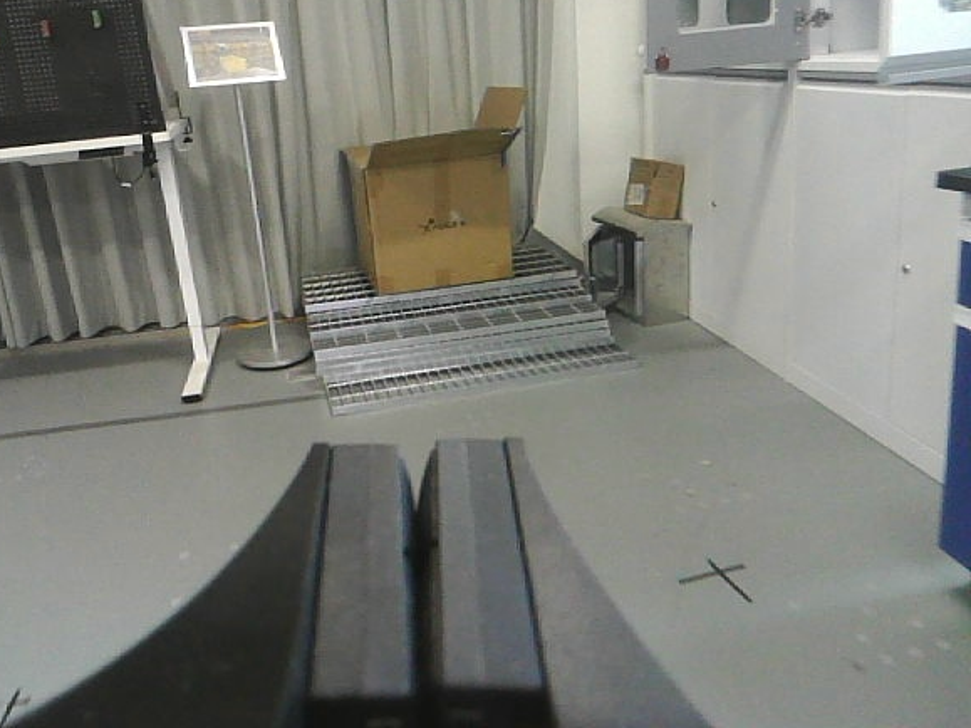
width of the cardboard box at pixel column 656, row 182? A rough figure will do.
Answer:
0.20 metres
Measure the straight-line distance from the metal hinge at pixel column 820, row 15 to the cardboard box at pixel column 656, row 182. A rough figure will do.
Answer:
0.84 metres
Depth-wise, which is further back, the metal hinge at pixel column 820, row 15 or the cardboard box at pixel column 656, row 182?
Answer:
The cardboard box
